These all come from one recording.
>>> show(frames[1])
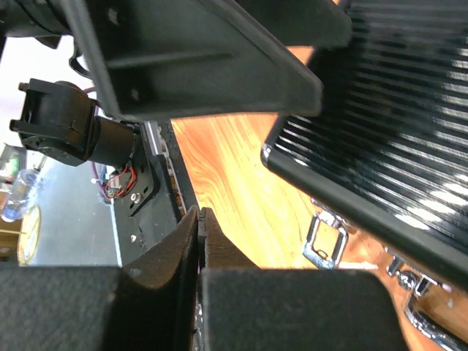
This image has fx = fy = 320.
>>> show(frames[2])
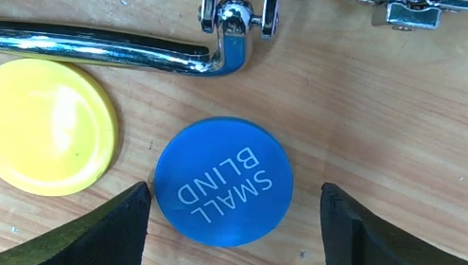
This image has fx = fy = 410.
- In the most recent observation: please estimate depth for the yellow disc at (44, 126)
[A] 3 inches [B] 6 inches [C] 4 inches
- [B] 6 inches
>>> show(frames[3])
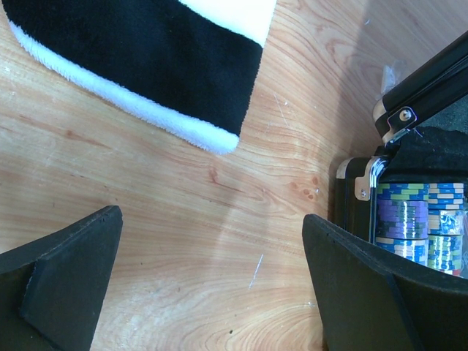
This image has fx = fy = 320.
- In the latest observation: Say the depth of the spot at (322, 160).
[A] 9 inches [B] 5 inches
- [A] 9 inches
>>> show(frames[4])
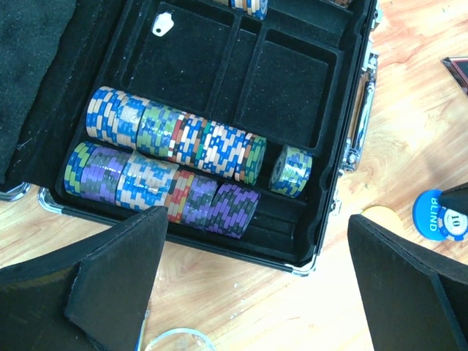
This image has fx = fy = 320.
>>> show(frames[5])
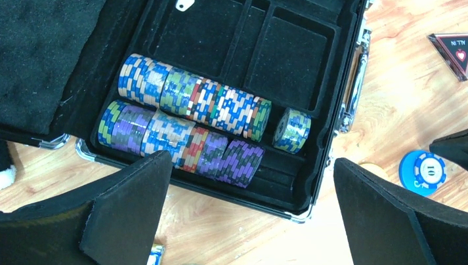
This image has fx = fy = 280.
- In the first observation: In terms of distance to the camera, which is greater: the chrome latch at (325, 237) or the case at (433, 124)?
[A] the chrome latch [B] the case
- [A] the chrome latch
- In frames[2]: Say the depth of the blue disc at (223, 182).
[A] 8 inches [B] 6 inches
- [B] 6 inches
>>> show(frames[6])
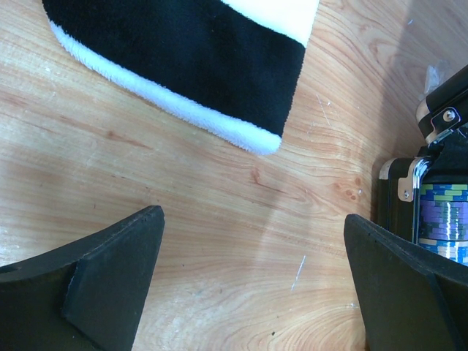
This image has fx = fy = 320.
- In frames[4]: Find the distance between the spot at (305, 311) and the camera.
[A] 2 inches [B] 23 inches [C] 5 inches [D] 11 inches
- [D] 11 inches
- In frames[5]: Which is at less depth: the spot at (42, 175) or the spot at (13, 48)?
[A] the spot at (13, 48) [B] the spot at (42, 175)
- [A] the spot at (13, 48)
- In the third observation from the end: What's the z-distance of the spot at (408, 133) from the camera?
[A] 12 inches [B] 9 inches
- [A] 12 inches
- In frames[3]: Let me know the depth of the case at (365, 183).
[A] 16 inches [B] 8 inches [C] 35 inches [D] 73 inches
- [B] 8 inches
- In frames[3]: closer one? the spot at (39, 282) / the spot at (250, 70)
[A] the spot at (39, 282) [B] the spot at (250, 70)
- [A] the spot at (39, 282)
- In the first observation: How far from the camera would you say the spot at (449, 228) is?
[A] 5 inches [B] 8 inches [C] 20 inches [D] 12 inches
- [A] 5 inches
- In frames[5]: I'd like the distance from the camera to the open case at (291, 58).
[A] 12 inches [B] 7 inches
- [A] 12 inches
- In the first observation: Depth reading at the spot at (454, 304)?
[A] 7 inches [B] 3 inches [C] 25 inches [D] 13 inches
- [A] 7 inches
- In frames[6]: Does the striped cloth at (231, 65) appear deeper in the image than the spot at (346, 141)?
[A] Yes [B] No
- [B] No
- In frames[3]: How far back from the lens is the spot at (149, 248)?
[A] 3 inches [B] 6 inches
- [B] 6 inches
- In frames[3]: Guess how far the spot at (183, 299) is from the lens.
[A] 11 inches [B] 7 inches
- [B] 7 inches
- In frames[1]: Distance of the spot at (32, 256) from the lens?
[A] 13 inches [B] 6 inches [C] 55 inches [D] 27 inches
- [D] 27 inches
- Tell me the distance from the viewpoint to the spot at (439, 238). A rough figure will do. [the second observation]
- 6 inches
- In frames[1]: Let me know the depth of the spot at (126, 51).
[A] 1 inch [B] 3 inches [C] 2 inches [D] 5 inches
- [D] 5 inches
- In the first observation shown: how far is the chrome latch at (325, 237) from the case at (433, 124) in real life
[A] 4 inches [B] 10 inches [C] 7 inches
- [A] 4 inches
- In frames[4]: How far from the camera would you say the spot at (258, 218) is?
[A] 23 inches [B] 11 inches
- [B] 11 inches
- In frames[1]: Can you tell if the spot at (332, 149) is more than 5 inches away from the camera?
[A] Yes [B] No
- [A] Yes
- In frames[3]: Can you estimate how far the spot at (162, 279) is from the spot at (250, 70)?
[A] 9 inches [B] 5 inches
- [B] 5 inches
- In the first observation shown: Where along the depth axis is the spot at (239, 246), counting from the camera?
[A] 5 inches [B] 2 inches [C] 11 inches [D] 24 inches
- [C] 11 inches
